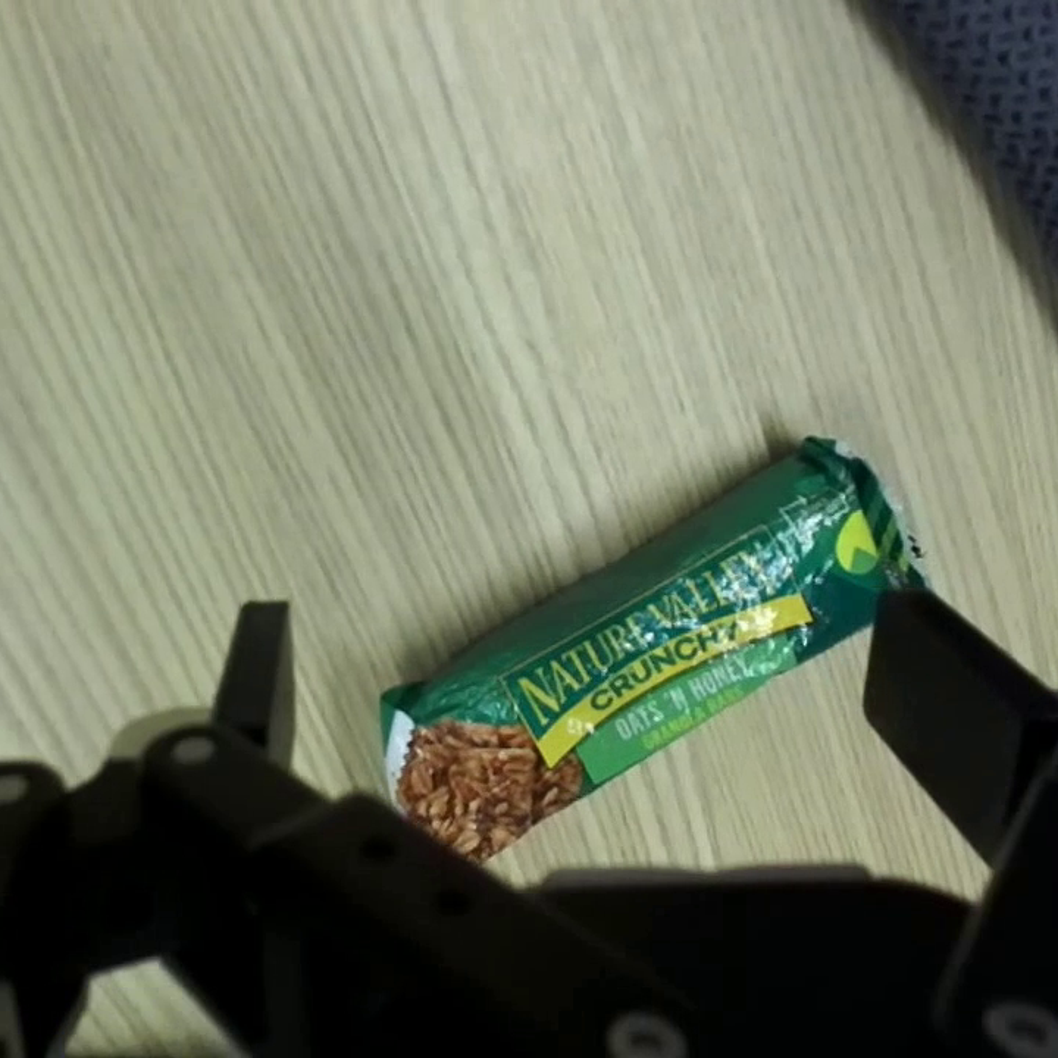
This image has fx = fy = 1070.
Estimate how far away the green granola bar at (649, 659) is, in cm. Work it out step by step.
Physical size ≈ 4.1 cm
Edge pixels: (595, 570), (692, 730)
Apparent size = √((692 - 595)² + (730 - 570)²) = 187 px
Distance = focal length · physical size / apparent size = 1070 · 4.1 / 187 = 23.5 cm
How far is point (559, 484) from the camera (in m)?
0.24
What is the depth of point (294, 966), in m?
0.09
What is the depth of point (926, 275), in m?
0.24
